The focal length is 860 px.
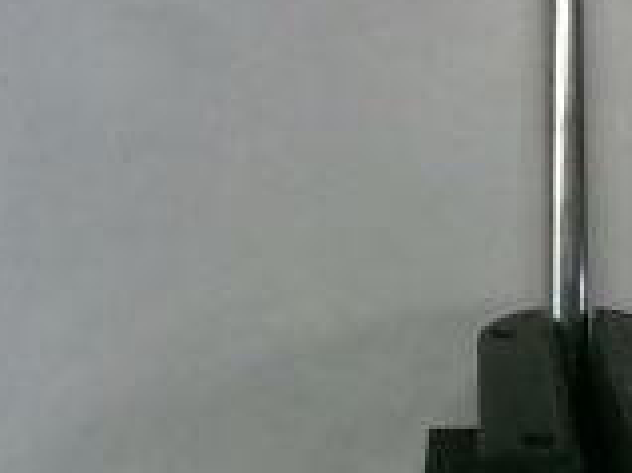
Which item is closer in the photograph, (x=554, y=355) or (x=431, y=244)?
(x=554, y=355)

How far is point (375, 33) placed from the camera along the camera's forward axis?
0.370 feet

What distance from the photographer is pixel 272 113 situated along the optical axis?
115mm

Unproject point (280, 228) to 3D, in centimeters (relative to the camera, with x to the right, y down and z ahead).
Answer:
(-0.4, -0.1, 11.3)

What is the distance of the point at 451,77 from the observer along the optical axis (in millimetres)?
110

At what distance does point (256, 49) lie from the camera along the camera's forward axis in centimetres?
11.6

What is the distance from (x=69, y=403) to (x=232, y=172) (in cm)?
3.6

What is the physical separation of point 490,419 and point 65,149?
70mm

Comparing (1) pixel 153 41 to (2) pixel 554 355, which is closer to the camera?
(2) pixel 554 355

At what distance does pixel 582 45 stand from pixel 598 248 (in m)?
0.026

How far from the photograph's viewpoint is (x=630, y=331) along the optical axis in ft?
0.289

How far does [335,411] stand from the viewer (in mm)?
110

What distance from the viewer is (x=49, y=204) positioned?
120mm

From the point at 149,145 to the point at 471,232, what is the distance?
0.140ft

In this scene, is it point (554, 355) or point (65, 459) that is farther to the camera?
point (65, 459)

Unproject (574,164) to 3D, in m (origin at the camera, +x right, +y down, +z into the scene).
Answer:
(0.033, -0.009, 0.106)

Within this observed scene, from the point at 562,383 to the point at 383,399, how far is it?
0.033 meters

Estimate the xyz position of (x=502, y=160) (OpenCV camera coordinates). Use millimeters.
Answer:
(24, -10, 108)

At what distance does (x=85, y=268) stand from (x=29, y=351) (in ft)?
0.042

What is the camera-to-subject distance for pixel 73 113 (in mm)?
120

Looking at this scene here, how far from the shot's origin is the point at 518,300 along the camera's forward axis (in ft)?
0.347
